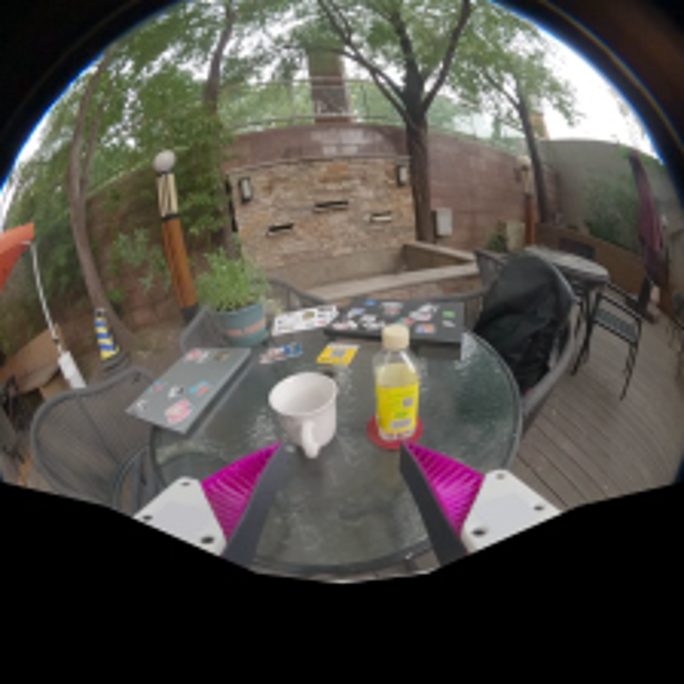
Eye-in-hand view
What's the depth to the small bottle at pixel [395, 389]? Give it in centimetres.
33.9
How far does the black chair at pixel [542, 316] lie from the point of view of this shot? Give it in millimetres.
634
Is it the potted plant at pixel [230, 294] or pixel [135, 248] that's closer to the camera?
potted plant at pixel [230, 294]
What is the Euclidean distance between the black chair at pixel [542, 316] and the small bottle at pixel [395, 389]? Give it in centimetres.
62.2
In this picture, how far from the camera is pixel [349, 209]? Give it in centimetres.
346.6
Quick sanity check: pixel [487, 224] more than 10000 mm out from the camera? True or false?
false
